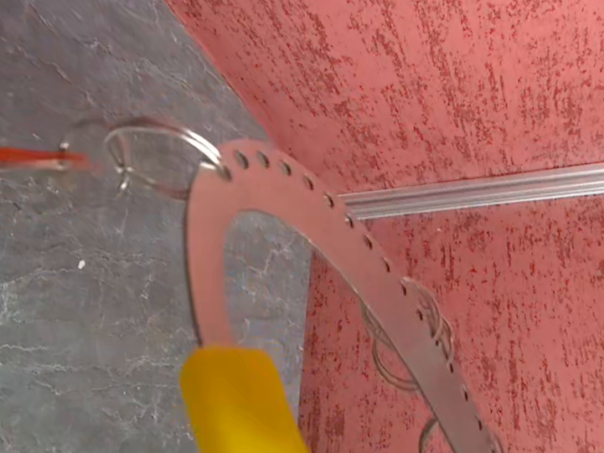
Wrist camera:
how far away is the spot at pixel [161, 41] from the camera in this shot 23.2 inches
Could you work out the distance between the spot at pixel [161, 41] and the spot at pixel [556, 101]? 19.3 inches
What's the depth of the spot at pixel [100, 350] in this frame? 18.9 inches
